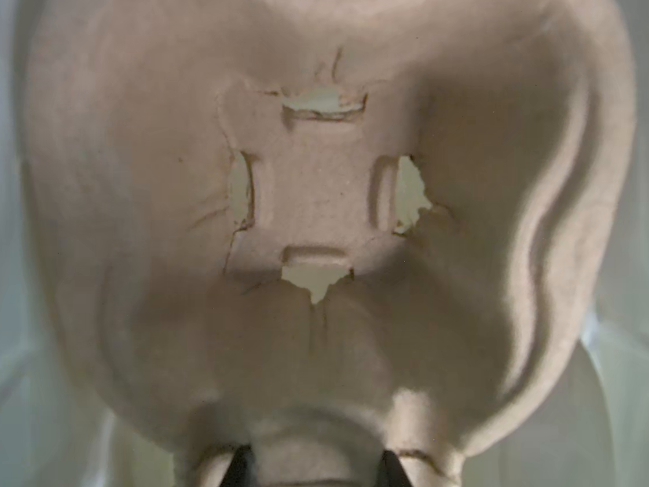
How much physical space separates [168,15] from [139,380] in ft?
0.213

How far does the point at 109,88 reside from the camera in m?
0.063

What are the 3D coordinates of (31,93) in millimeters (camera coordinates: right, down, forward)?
(-47, -22, 60)

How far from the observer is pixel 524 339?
8.4 cm

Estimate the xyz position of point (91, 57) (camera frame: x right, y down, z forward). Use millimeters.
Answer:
(-37, -27, 60)

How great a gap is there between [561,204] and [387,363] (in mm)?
50

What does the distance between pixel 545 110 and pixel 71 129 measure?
8.1cm

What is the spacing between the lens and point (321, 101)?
0.089m

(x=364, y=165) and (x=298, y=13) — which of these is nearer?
(x=298, y=13)

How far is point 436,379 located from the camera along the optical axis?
0.094 m

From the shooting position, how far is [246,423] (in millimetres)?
87

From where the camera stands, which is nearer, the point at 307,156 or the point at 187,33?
the point at 187,33

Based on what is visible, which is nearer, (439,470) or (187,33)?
(187,33)

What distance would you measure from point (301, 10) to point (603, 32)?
0.048 meters

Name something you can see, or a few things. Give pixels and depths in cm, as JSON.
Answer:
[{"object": "cup carrier", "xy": [303, 37], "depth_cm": 6.8}]

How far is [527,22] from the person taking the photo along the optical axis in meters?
0.065

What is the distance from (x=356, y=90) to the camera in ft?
0.282

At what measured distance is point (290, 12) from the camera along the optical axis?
0.063 meters
